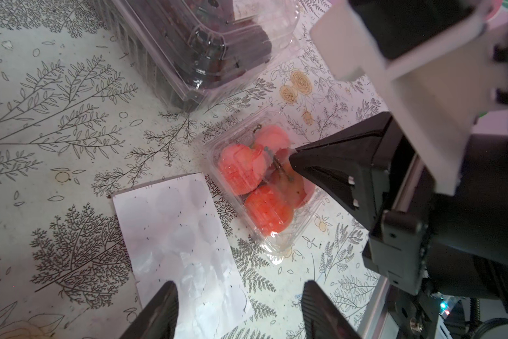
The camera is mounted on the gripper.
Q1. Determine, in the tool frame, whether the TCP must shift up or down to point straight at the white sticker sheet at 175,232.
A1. down

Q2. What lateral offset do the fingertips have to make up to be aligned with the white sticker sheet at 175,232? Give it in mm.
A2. left 52 millimetres

